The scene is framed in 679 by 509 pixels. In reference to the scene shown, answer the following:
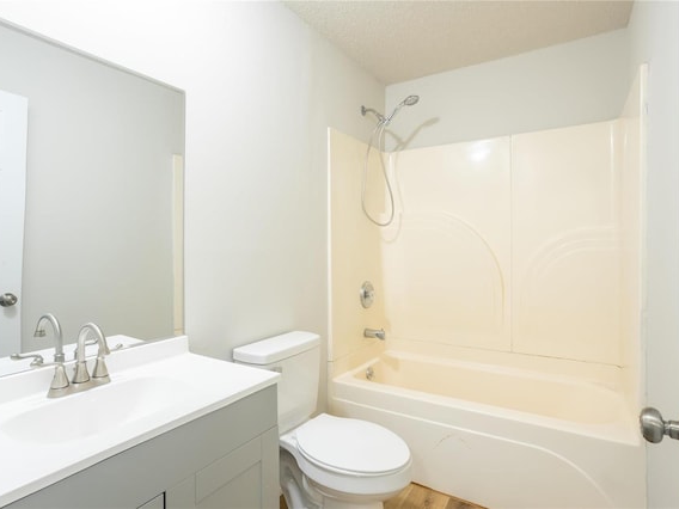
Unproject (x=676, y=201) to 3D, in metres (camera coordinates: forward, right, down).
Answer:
(1.07, 0.99, -0.16)

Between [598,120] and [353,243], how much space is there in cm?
165

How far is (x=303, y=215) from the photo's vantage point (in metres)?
2.06

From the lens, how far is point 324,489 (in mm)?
1469

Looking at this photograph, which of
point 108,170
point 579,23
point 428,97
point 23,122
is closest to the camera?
point 23,122

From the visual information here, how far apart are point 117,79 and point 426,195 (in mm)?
1980

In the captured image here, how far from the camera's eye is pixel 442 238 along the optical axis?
2.60 meters

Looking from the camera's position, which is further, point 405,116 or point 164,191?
point 405,116

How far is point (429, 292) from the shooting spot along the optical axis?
2645 mm

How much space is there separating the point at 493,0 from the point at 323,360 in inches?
84.0

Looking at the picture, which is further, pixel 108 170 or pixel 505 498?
pixel 505 498

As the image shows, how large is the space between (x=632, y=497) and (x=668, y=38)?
1711 mm

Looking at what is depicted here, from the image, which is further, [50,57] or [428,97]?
[428,97]

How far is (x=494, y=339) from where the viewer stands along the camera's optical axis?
242 cm

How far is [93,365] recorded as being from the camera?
116 cm

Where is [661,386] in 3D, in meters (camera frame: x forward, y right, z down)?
(1.25, 1.11, 0.45)

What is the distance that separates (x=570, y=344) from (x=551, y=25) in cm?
185

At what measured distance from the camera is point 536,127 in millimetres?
2367

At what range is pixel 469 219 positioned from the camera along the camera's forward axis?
251 cm

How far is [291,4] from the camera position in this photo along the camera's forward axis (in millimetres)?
1914

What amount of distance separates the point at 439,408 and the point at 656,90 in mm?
1618

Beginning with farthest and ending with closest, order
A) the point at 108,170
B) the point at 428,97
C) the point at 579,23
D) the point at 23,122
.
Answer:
the point at 428,97 > the point at 579,23 > the point at 108,170 > the point at 23,122

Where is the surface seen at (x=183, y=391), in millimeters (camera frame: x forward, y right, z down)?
(1132, -470, 414)
